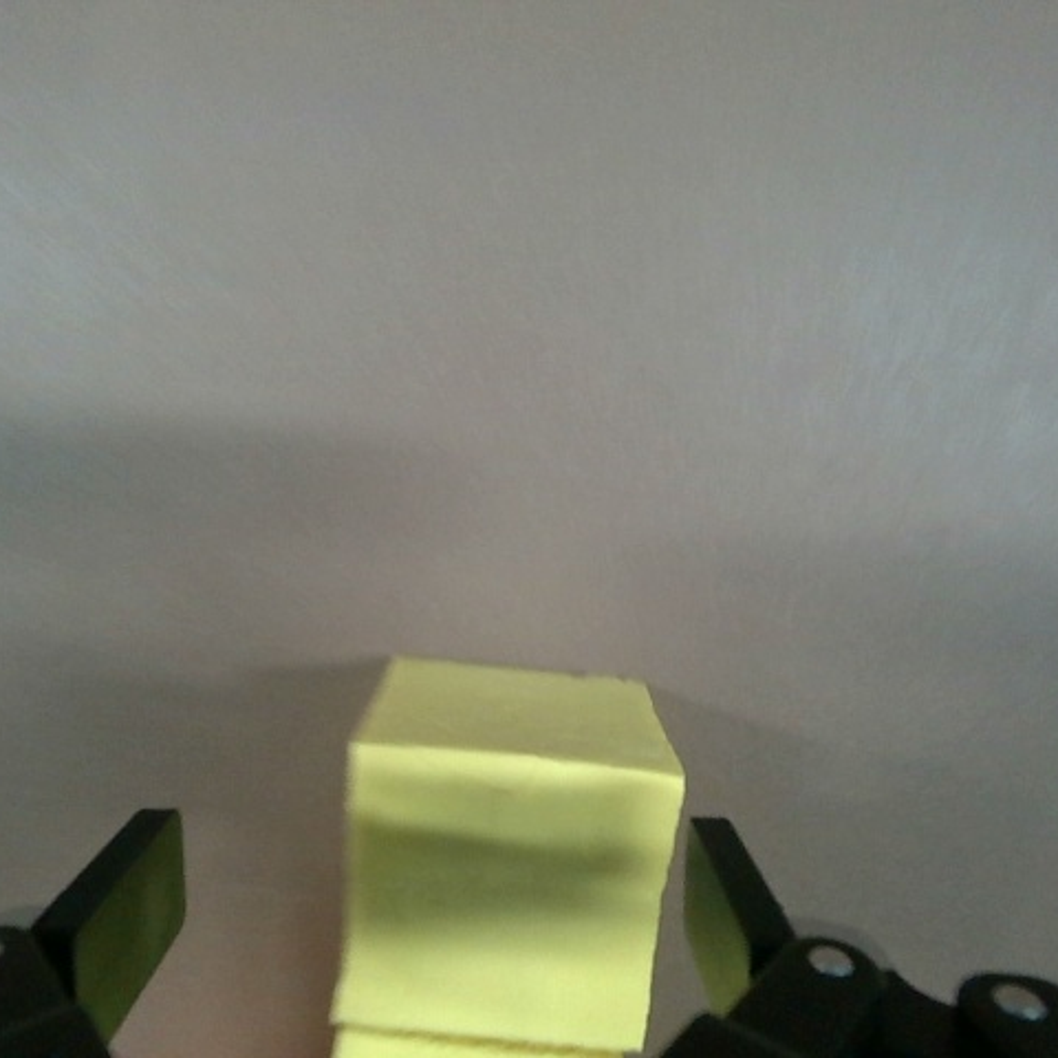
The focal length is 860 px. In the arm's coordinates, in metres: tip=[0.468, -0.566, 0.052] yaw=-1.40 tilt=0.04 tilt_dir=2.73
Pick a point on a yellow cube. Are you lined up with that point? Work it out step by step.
Yellow cube: at (510, 851)
Where the gripper would land: (436, 861)
Offset right in the picture: about 0.014 m
Offset up in the picture: about 0.004 m
Picture right, in the arm's axes = (cos(yaw), sin(yaw)) = (cos(-1.40), sin(-1.40)) = (0.170, -0.985)
Picture up, in the arm's axes = (-sin(yaw), cos(yaw)) = (0.985, 0.170)
Move = offset right * picture right + offset up * picture up = 0.014 * (0.170, -0.985) + 0.004 * (0.985, 0.170) = (0.006, -0.013) m
Target = tip + move = (0.468, -0.566) + (0.006, -0.013) = (0.474, -0.579) m
Length of the move = sqrt(0.006^2 + (-0.013)^2) = 0.014 m
Lined up (within 0.02 m)? 0.014 < 0.02, so yes
